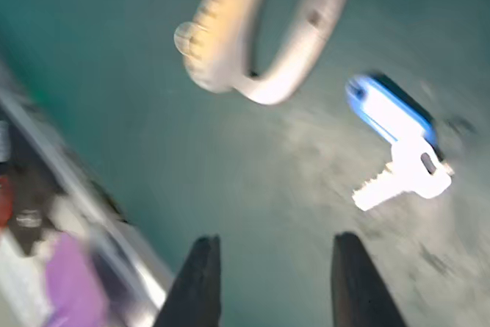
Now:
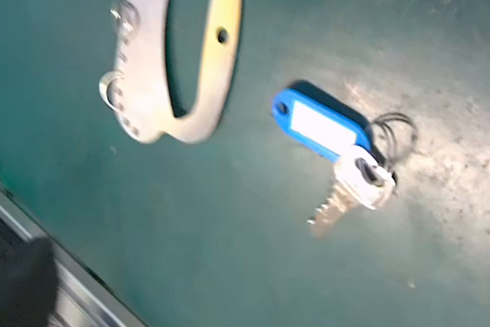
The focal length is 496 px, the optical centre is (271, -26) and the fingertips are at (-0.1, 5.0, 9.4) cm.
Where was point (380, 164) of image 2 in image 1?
[440, 160]
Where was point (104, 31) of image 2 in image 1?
out of view
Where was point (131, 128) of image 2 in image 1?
[199, 76]
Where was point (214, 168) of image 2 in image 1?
[272, 128]
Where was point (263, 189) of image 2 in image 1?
[316, 157]
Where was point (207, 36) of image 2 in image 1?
[298, 15]
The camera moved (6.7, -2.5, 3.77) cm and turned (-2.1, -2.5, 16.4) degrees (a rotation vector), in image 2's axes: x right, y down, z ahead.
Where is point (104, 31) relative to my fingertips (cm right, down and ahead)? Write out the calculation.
Same point in image 1: out of view, so can't triangulate
Estimated depth ≈ 31.0 cm
Right of the camera ≈ -10.4 cm
Down from the camera ≈ 3.3 cm
From the fingertips = (right, down, depth) - fingertips = (-10.4, 3.3, 31.0) - (-0.1, 5.0, 9.4) = (-10.3, -1.7, 21.6) cm
Between the fingers? no
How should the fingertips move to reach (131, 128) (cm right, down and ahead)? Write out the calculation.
Same point in image 1: (199, 76)
Lens distortion: small
Without the rotation = (199, 76) rotated by (2.1, 2.5, -16.4) degrees = (250, 70)
Parallax in x = 250 - 131 = 119 px
Pixels from centre = 250 - 271 = -21 px
Depth = (focal length × move right - pixels from centre × move ahead) / parallax = (496 × 6.7 - (-21) × 3.77) / 119 = (3323.2 - (-79.17)) / 119 = 3402.37 / 119 = 28.6 cm
Right of the camera ≈ -8.1 cm
Down from the camera ≈ 8.3 cm
From the fingertips = (right, down, depth) - fingertips = (-8.1, 8.3, 28.6) - (-0.1, 5.0, 9.4) = (-8.0, 3.3, 19.2) cm
Between the fingers? no
